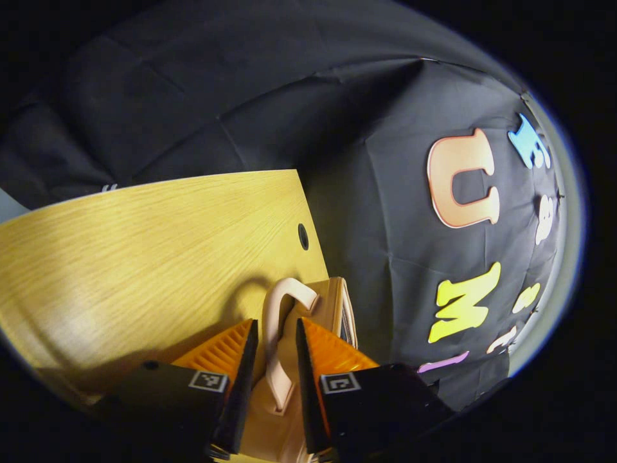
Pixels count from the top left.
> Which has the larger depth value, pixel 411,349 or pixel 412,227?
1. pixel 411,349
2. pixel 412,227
1
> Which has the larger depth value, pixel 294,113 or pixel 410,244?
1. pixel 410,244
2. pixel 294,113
1
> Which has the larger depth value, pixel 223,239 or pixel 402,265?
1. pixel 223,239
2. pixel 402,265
2
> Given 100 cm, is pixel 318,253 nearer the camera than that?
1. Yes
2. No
1
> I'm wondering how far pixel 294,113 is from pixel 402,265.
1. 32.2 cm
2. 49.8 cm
2
